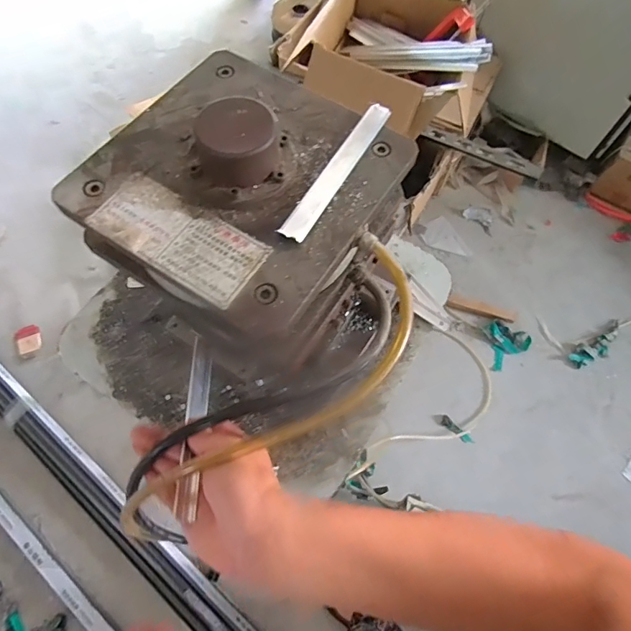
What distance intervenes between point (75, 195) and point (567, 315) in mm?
1713

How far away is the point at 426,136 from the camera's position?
58.74 inches

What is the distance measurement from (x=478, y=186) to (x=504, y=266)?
14.73 inches

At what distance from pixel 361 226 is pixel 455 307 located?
1.299m

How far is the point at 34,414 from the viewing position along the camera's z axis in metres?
1.297

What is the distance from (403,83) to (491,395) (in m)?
1.009

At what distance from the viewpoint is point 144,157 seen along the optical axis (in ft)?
1.193

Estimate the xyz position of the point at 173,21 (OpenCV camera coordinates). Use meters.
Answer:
(-0.759, -1.569, 2.350)

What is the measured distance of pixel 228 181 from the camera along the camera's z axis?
343 millimetres

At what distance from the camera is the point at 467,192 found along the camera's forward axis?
6.080 ft

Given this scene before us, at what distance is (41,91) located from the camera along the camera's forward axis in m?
1.870

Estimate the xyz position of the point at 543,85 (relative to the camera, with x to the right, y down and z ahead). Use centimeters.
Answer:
(96.1, -96.7, 185.1)

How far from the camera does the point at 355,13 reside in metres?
1.308

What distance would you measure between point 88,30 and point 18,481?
213.1 centimetres

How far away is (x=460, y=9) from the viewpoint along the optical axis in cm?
122.4

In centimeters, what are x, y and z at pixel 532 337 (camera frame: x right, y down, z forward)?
(78.8, 8.0, 159.9)

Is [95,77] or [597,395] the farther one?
[95,77]

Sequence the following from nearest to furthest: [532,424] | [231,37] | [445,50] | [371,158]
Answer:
[371,158]
[445,50]
[532,424]
[231,37]

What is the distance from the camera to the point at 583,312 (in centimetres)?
163.5

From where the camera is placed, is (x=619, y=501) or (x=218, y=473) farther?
(x=619, y=501)

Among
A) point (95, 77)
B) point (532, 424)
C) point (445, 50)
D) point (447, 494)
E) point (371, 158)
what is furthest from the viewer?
point (95, 77)

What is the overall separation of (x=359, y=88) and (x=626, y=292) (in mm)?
1316

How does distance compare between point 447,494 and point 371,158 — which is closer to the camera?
point 371,158
